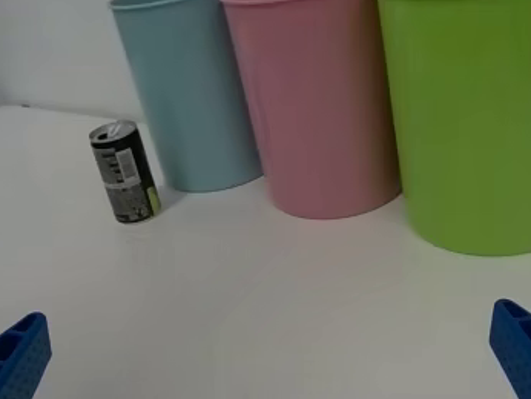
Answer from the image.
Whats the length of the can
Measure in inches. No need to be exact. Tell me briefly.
Based on the photo, the length of the can is estimated at 4in.
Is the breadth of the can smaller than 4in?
Yes
